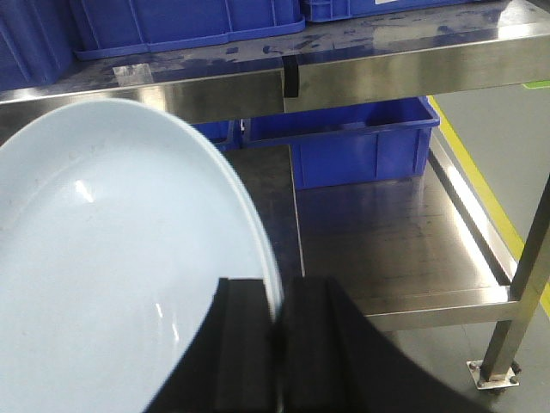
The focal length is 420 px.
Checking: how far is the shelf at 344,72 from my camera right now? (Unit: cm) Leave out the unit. 51.7
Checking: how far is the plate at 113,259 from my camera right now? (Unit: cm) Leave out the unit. 17.3
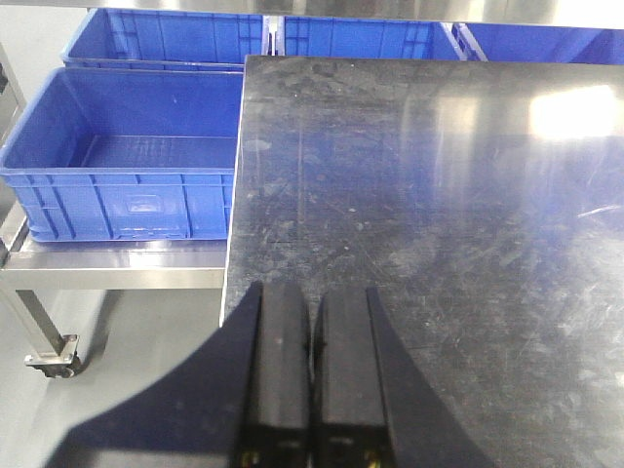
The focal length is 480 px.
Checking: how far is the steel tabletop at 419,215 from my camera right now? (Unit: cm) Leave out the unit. 38.2
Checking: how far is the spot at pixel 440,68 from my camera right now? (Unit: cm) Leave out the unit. 55.4
